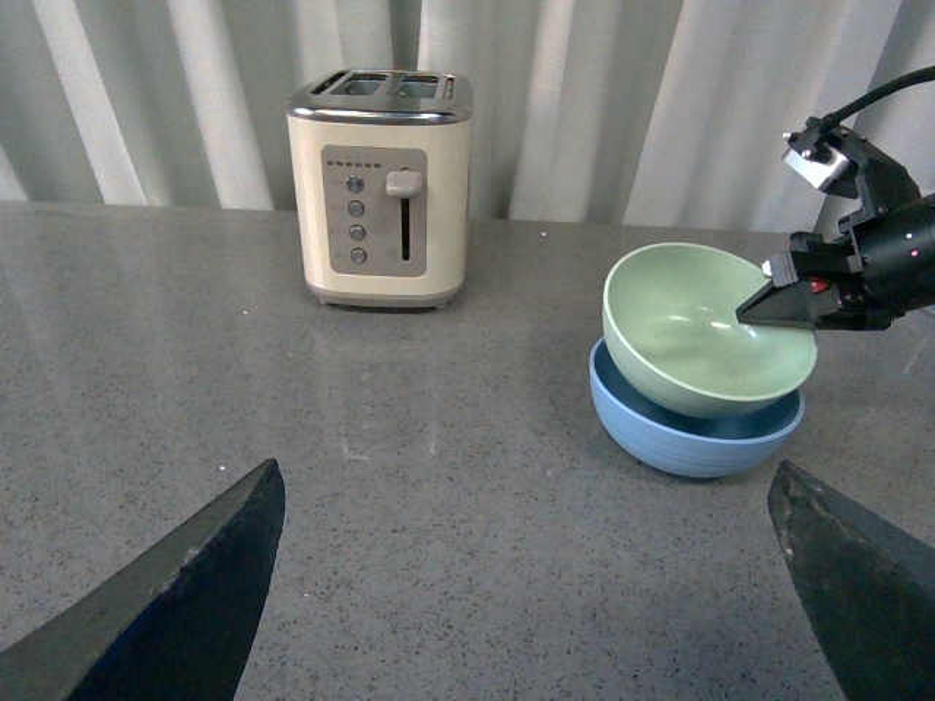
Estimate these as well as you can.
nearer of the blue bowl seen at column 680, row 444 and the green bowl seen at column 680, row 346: The blue bowl.
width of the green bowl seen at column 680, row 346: 13.3 centimetres.
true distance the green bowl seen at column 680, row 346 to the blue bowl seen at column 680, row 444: 11.7 centimetres.
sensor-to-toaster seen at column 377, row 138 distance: 44.9 centimetres.
